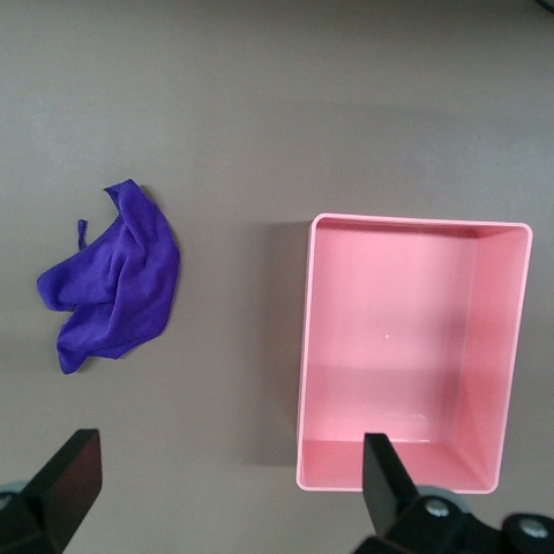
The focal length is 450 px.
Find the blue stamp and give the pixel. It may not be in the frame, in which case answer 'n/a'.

n/a

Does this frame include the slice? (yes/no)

no

Do you have the cloth in sight? (yes/no)

yes

